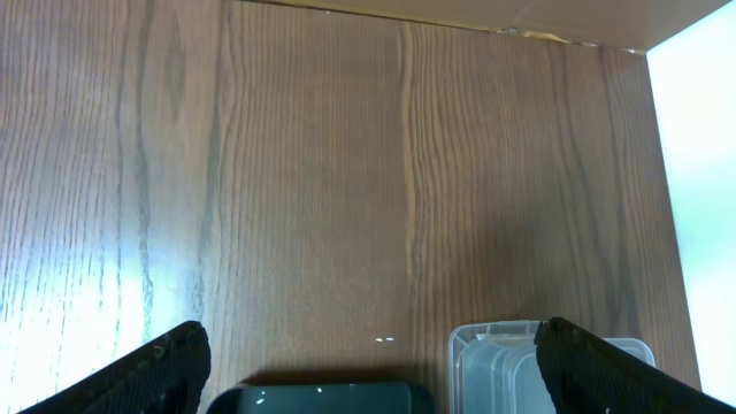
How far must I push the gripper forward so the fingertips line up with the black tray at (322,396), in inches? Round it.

I'd say 6 in.

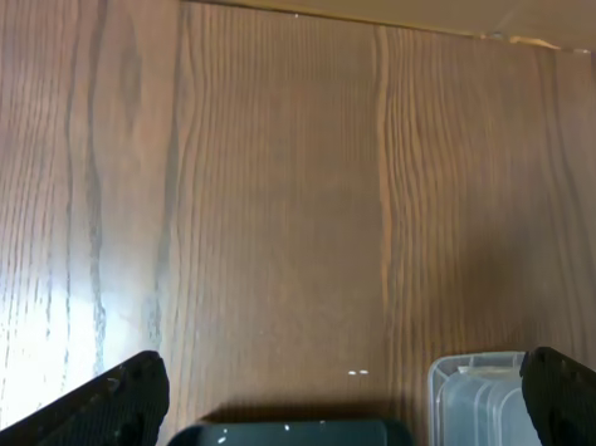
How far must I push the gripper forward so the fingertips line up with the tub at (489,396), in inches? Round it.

I'd say 5 in.

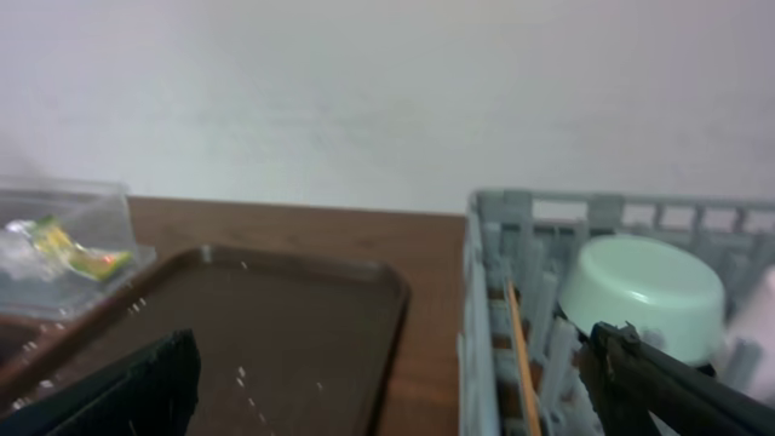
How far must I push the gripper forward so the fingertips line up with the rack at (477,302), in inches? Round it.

I'd say 6 in.

